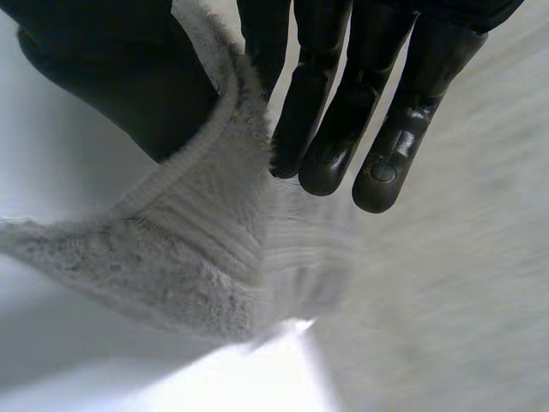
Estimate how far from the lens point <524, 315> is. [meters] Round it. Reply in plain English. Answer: The z-distance from the camera to point <524, 315> is 0.49 meters.
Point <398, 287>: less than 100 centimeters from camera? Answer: Yes.
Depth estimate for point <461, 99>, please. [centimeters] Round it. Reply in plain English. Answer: From where the picture was taken, point <461, 99> is about 55 centimeters away.
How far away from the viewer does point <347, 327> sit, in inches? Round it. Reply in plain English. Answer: The z-distance from the camera to point <347, 327> is 23 inches.
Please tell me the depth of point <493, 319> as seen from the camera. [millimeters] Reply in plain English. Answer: From the viewpoint of this photo, point <493, 319> is 501 millimeters away.
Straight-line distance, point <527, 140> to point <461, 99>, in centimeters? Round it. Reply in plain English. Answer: Between point <527, 140> and point <461, 99>, the distance is 11 centimeters.
